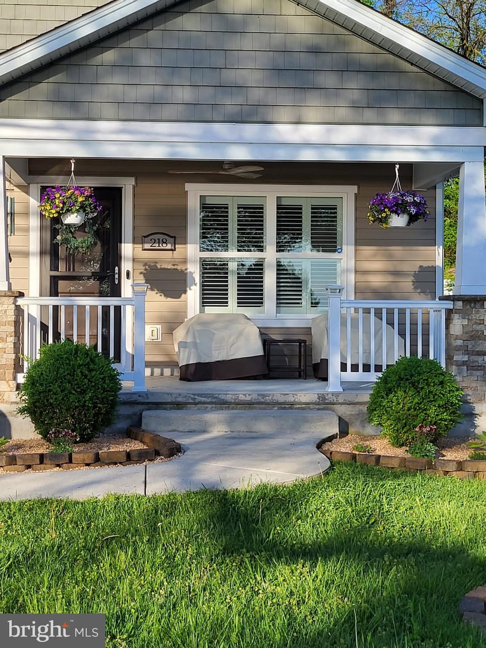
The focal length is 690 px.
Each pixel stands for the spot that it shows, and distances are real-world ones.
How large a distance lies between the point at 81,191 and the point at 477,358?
12.6 feet

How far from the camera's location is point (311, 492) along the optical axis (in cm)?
390

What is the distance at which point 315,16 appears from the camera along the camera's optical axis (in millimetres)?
6062

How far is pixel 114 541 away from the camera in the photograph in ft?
10.2

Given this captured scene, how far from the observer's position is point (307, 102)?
6.02 meters

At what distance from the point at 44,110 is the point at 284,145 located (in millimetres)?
2085

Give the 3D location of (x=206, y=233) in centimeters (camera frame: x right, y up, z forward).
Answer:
(-41, 103, 784)

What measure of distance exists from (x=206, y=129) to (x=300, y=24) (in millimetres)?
1269

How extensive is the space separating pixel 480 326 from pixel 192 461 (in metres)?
2.91

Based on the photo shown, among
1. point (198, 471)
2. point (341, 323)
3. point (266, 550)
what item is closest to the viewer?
point (266, 550)

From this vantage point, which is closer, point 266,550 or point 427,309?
point 266,550

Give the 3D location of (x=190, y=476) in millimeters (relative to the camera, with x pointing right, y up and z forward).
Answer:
(-325, -934, 4207)

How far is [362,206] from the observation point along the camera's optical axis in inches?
310

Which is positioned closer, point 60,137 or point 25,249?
point 60,137

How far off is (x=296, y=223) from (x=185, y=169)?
1392 millimetres

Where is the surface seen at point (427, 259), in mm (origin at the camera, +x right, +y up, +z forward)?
(2114, 740, 7867)

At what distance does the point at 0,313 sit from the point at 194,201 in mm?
2804

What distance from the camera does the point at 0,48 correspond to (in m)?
7.68

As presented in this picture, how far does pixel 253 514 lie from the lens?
3535 mm

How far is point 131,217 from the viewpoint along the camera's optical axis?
769 cm

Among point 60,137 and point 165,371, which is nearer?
point 60,137

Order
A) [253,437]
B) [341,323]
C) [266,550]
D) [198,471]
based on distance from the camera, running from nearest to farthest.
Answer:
[266,550]
[198,471]
[253,437]
[341,323]

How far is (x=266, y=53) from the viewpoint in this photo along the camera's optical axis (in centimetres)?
601
